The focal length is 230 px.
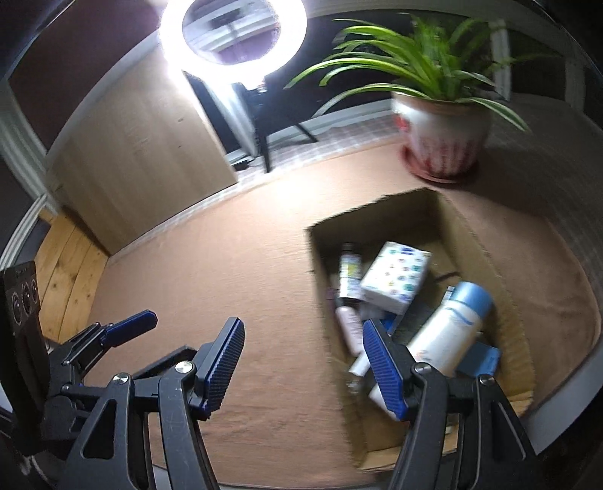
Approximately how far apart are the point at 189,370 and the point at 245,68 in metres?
0.496

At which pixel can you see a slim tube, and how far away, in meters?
(348,275), 0.261 meters

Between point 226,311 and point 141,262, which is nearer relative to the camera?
point 226,311

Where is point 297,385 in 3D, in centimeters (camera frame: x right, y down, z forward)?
(-0.5, 13.9, 23.4)

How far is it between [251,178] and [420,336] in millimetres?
482

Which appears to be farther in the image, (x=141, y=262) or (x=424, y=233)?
(x=141, y=262)

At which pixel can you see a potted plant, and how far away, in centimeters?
(444,135), 23.3 centimeters

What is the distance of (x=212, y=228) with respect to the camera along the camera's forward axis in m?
0.451

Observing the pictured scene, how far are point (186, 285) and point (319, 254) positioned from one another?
10.18 inches

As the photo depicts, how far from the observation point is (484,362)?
6.31 inches

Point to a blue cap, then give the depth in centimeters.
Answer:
(473, 299), 16.9 centimeters

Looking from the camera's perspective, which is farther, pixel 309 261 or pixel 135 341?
pixel 135 341

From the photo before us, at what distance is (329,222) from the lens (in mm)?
268

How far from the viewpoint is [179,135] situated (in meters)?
0.422

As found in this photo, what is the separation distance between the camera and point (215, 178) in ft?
1.675

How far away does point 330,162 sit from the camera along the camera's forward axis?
17.41 inches

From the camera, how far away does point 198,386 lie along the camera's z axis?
0.064 m

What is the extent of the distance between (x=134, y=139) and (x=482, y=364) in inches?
29.60

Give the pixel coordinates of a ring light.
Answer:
(231, 32)

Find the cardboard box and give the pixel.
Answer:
[471,233]

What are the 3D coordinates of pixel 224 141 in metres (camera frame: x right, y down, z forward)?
(-0.222, -0.339, 0.571)

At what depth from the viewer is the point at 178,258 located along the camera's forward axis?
1.439ft
